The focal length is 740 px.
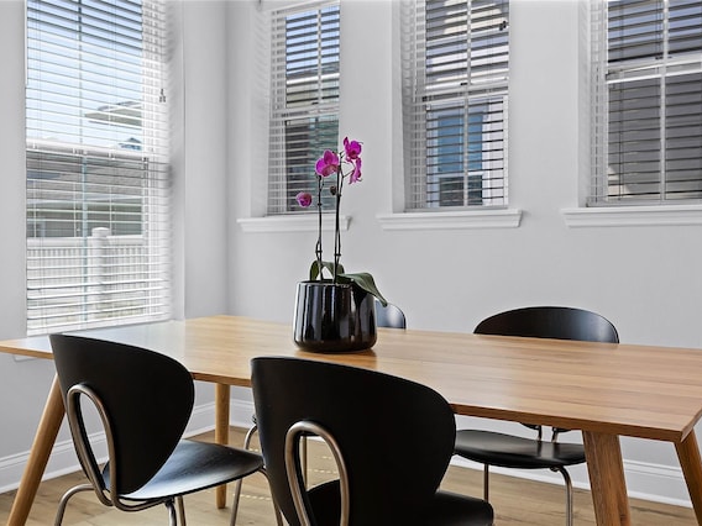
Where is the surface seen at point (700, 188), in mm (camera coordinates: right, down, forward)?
(1353, -290, 2851)

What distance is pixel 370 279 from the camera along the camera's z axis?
1882 millimetres

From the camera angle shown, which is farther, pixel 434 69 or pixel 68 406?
pixel 434 69

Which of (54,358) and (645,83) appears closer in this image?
(54,358)

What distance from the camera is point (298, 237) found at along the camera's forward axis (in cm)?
386

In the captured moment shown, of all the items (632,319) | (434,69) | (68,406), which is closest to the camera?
(68,406)

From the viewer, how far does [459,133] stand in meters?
3.41

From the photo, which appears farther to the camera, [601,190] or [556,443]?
[601,190]

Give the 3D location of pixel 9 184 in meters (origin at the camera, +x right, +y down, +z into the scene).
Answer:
(-1.37, -0.32, 3.00)

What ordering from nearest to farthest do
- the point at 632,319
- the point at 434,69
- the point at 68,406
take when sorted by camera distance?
the point at 68,406
the point at 632,319
the point at 434,69

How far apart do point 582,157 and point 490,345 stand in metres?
1.33

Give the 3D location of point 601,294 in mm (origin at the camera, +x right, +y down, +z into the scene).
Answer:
(1015, 128, 2989)

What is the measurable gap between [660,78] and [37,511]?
2.92 m

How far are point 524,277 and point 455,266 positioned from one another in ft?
1.07

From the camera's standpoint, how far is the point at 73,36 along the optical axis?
333 centimetres

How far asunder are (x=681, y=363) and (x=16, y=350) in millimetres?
1663

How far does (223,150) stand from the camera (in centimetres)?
411

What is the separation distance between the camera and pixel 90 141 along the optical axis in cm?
344

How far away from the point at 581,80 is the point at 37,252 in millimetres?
2387

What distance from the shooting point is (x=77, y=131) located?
336cm

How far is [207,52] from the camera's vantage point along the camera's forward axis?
3.98m

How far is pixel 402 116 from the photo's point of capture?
352cm

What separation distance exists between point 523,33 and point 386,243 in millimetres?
1120
